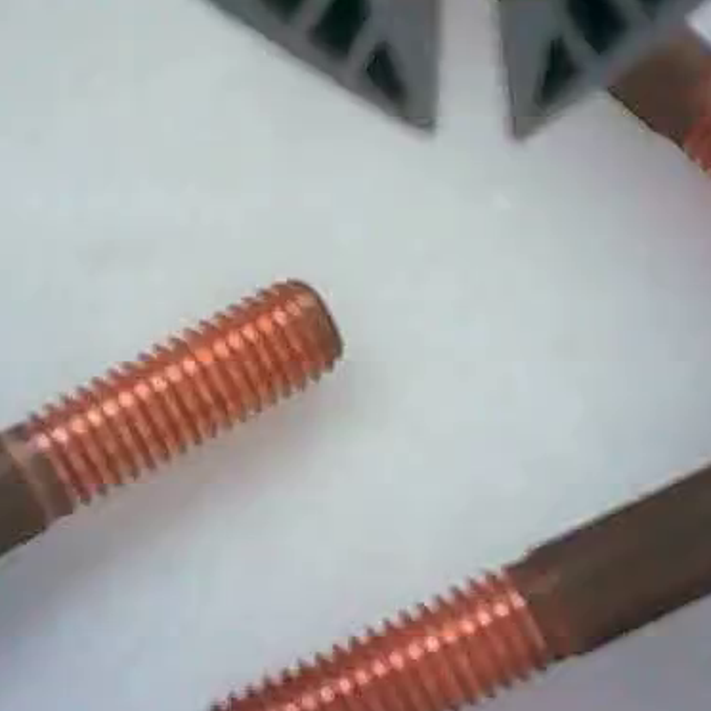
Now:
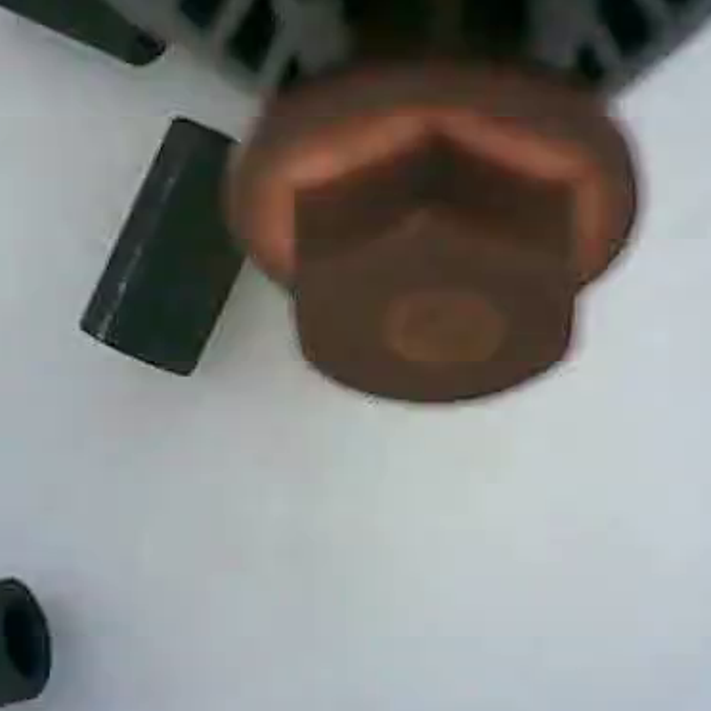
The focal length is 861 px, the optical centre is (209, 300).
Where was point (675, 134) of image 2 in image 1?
out of view
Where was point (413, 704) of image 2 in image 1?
out of view
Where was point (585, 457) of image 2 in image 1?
out of view
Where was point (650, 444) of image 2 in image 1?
out of view
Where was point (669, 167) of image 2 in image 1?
out of view
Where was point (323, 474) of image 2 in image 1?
out of view
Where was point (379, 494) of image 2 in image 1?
out of view
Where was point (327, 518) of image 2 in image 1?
out of view
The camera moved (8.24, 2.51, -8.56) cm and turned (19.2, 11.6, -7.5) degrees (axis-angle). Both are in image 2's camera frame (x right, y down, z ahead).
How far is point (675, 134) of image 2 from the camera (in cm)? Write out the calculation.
In image 1: out of view, so can't triangulate
Estimated depth ≈ 30.1 cm
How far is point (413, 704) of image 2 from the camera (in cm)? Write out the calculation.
In image 1: out of view, so can't triangulate
Estimated depth ≈ 29.7 cm
